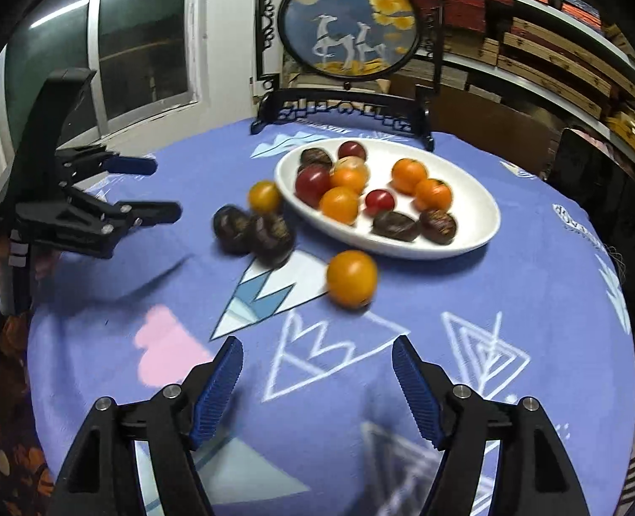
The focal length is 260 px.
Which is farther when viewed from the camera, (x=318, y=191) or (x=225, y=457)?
(x=318, y=191)

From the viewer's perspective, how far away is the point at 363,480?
94mm

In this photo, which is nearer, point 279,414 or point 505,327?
point 279,414

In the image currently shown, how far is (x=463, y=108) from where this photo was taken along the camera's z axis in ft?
2.935

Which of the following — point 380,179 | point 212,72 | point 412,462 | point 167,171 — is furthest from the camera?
point 212,72

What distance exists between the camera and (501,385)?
0.128m

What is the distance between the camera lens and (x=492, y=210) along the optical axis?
239mm

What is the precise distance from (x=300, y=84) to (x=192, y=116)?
67.3 centimetres

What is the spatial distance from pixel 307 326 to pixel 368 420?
73 mm

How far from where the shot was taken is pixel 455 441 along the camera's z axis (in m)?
0.050

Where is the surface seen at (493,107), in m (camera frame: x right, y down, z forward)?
(0.761, -0.675, 0.793)

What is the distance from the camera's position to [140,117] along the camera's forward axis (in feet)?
3.117

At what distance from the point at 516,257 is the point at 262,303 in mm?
267

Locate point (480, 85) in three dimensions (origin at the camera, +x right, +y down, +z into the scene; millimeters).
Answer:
(751, -820, 827)

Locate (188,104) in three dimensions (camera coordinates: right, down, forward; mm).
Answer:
(-720, -876, 1135)

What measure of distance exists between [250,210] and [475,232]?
9.34 inches

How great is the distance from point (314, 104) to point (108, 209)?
51.6cm

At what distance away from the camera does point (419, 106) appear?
47.3cm

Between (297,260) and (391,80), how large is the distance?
1.289 metres

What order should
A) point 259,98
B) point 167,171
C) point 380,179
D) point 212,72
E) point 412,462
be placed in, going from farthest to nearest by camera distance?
point 259,98
point 212,72
point 167,171
point 380,179
point 412,462

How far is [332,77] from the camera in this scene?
460 mm

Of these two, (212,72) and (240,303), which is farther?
(212,72)

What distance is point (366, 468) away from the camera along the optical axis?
99 millimetres
